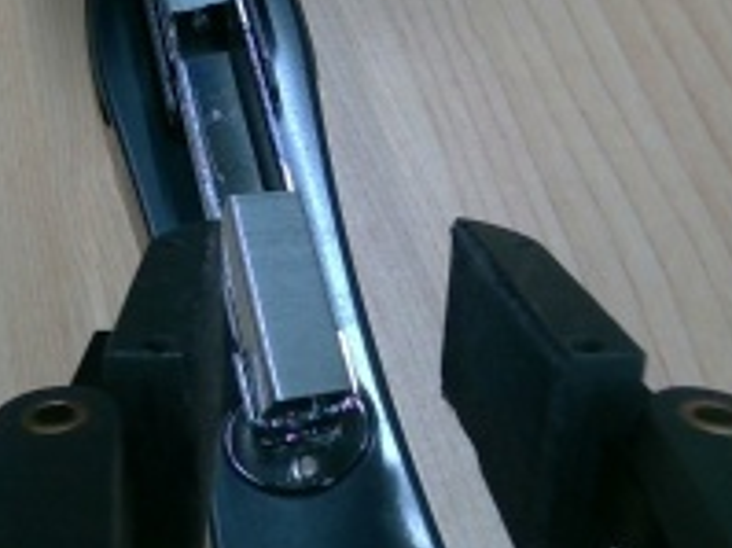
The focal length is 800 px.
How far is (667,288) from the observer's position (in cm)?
19.1

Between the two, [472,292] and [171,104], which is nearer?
[472,292]

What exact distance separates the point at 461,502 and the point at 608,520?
0.308 ft

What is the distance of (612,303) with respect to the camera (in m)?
0.188

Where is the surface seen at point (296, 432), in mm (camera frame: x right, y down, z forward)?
(-14, 30, 154)

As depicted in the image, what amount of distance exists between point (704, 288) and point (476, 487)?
0.230 ft

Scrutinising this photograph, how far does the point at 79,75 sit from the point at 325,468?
116mm

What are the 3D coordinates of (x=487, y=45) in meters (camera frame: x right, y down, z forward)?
(0.031, -0.059, 0.208)

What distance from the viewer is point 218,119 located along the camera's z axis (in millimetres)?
152

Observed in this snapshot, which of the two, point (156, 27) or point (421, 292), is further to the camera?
point (421, 292)

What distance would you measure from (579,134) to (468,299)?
0.120 m

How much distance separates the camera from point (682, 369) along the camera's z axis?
18.4 cm

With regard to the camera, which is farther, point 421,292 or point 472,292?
point 421,292

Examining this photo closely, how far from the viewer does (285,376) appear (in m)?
0.132

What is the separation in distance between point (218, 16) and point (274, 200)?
4.5cm

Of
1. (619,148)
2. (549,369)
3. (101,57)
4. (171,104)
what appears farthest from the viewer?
(619,148)

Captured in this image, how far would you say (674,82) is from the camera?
0.687 feet

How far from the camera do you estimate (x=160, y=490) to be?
75mm

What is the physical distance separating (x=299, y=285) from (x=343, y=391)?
0.77 inches

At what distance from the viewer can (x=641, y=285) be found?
7.49 inches

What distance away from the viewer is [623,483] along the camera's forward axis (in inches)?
3.04

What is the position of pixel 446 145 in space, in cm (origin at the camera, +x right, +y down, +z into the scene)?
(1.9, -3.2, 19.8)

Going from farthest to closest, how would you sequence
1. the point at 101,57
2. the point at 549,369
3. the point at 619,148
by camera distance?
the point at 619,148, the point at 101,57, the point at 549,369
